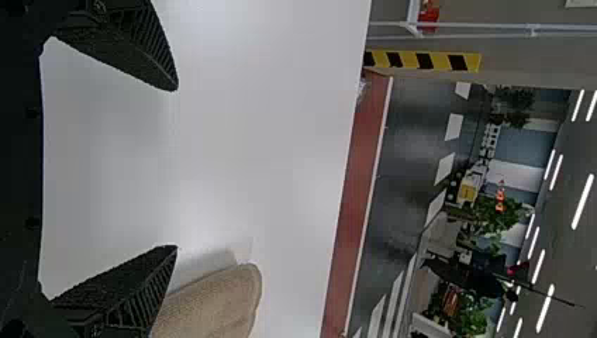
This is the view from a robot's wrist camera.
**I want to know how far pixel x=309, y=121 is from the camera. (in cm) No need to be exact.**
40 centimetres

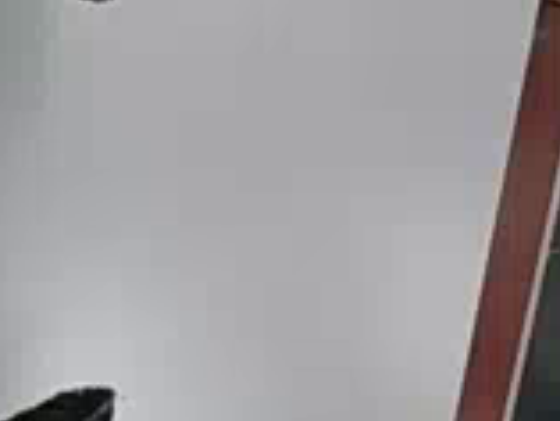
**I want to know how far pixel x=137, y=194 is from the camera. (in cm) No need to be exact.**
30 centimetres

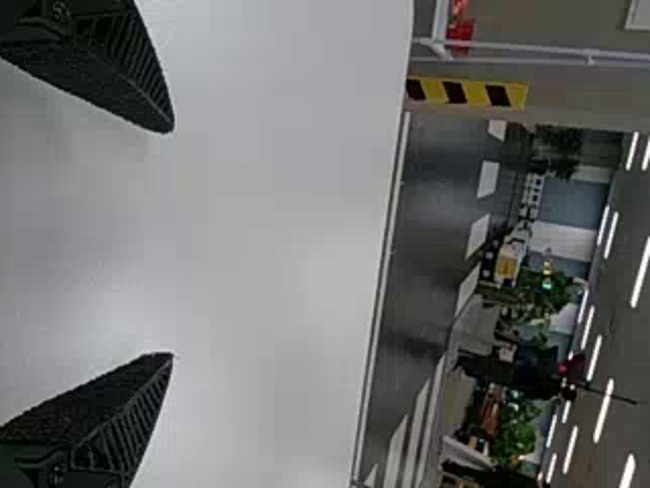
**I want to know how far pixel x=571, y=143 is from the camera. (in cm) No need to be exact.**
1166 centimetres

